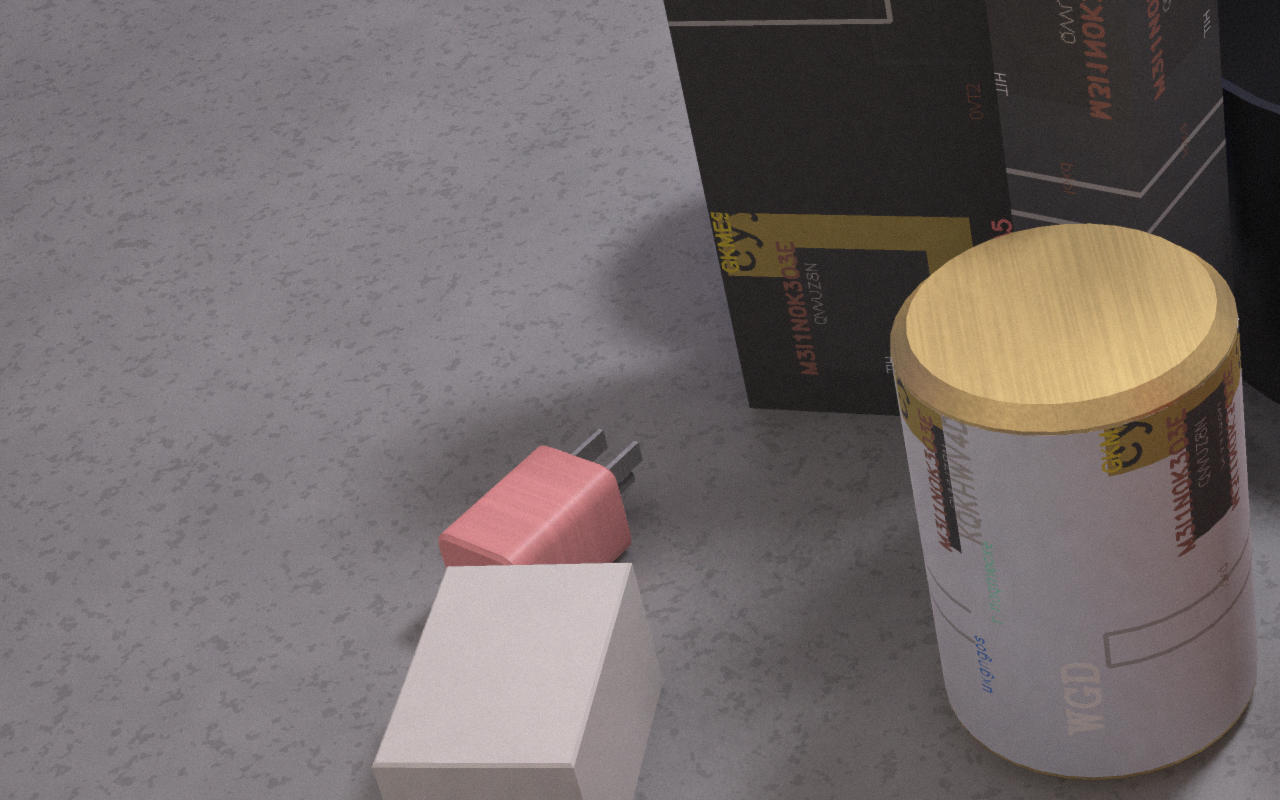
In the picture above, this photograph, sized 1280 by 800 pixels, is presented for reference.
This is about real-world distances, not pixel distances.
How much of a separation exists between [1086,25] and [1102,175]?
4.0 cm

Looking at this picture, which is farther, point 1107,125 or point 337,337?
point 337,337

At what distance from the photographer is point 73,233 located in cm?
84.8

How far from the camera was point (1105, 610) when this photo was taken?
51.0cm

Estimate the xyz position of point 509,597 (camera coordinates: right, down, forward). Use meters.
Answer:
(-0.032, 0.048, 0.575)

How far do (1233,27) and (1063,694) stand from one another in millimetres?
249

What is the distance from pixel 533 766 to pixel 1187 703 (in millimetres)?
147

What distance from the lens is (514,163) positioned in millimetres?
827

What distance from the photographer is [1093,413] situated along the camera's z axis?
48.2 cm

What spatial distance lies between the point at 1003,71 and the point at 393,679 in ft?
0.731

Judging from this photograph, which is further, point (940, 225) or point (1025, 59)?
point (940, 225)

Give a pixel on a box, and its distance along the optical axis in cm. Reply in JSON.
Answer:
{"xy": [525, 688], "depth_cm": 54.8}

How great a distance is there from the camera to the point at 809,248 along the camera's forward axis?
2.108 feet

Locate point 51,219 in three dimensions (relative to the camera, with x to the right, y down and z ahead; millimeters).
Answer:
(-213, -65, 860)

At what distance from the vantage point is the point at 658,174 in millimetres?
802

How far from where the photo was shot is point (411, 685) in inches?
21.92

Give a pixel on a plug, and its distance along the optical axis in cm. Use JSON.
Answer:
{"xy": [549, 511], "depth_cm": 62.0}

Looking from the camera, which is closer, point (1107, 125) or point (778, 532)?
point (1107, 125)

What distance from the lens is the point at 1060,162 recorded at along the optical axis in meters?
0.562
